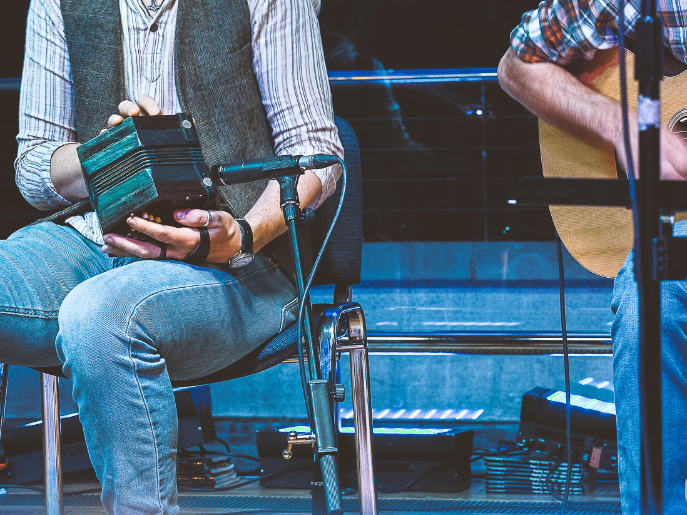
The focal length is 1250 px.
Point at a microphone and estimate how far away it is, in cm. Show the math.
Pixel: (270, 168)
Edges: (211, 175), (340, 158)
Apparent size = √((340 - 211)² + (175 - 158)²) = 130 px
Actual size ≈ 19.3 cm
Distance from the camera = focal length · actual size / apparent size = 1250 · 19.3 / 130 = 185.6 cm
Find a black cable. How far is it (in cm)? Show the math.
Pixel: (307, 290)
Edges: (312, 430), (343, 161)
Apparent size = √((343 - 312)² + (430 - 161)²) = 271 px
Actual size ≈ 40.1 cm
Distance from the camera = focal length · actual size / apparent size = 1250 · 40.1 / 271 = 185.0 cm
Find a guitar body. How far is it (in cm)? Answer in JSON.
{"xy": [679, 102], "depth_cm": 230.2}
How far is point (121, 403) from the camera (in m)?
1.859
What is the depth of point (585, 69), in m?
2.454
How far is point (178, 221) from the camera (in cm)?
196.3
